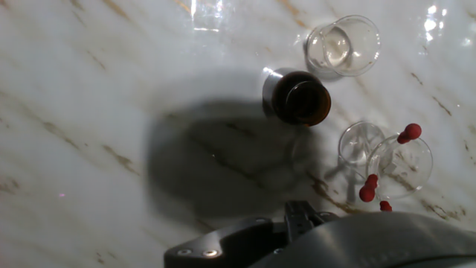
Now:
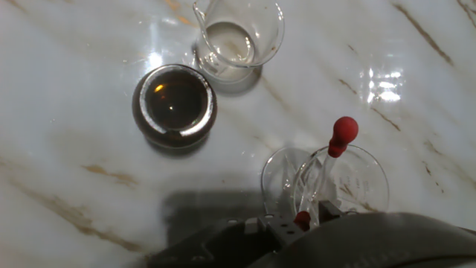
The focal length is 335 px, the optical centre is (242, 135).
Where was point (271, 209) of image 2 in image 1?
[342, 163]
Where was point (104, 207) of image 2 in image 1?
[234, 150]
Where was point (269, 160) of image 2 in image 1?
[347, 130]
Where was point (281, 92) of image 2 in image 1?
[364, 81]
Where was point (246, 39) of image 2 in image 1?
[344, 39]
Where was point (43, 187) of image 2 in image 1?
[199, 134]
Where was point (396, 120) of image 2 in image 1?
[449, 108]
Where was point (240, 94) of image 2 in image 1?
[333, 80]
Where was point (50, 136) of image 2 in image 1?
[205, 102]
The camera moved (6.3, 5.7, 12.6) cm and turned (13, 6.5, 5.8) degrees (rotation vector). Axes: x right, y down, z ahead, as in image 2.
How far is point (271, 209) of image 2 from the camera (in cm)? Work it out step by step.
Match in image 1: (342, 163)
Lens distortion: small
Corrected for the turn = (342, 163) rotated by (-13, -6.5, -5.8) degrees = (311, 232)
Parallax in x = 311 − 271 = 40 px
Pixels from centre = 311 − 242 = 69 px
Depth = (focal length × move right − pixels from centre × move ahead) / parallax = (335 × 6.3 − 69 × 12.6) / 40 = (2110.5 − 869.4) / 40 = 1241.1 / 40 = 31.0 cm
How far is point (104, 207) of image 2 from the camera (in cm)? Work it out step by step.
Match in image 1: (234, 150)
Lens distortion: small
Corrected for the turn = (234, 150) rotated by (-13, -6.5, -5.8) degrees = (200, 232)
Parallax in x = 200 − 104 = 96 px
Pixels from centre = 200 − 242 = -42 px
Depth = (focal length × move right − pixels from centre × move ahead) / parallax = (335 × 6.3 − (-42) × 12.6) / 96 = (2110.5 − (-529.2)) / 96 = 2639.7 / 96 = 27.5 cm
